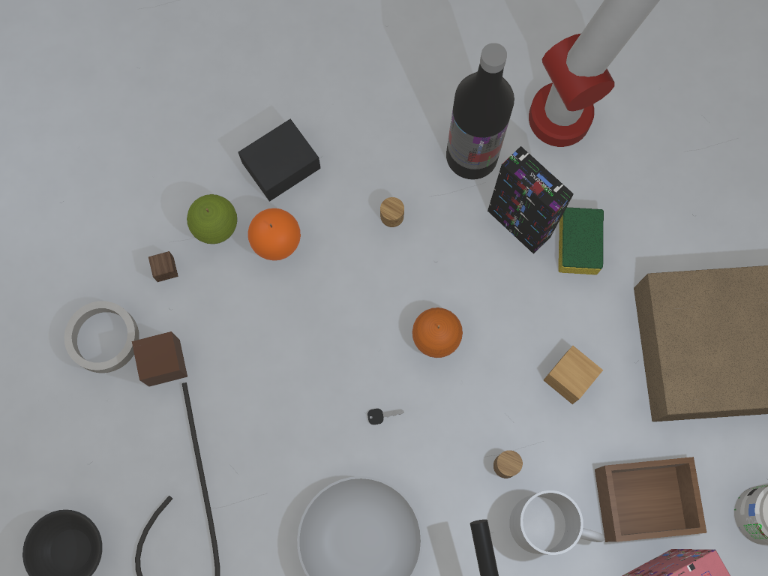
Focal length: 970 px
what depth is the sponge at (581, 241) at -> 1.35 m
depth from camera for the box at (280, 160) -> 1.37 m
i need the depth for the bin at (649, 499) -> 1.29 m
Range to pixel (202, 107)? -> 1.44 m
